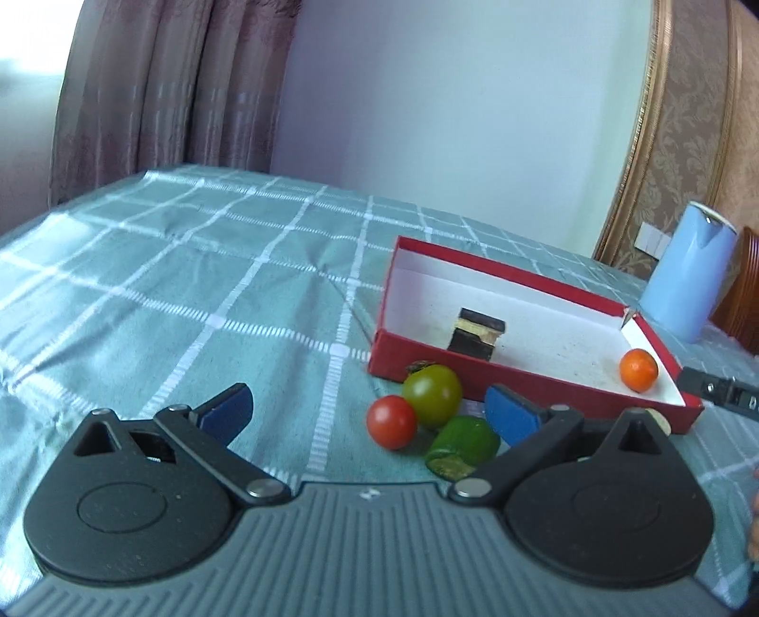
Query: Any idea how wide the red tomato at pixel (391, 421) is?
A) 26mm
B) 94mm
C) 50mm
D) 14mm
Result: A
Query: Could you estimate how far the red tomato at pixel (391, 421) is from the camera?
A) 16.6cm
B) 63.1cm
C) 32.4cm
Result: A
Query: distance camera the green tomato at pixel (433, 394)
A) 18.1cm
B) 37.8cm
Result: A
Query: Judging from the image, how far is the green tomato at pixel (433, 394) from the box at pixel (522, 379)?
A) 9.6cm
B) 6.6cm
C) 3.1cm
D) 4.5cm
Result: B
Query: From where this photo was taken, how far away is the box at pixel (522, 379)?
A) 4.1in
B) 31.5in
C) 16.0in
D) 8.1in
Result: D
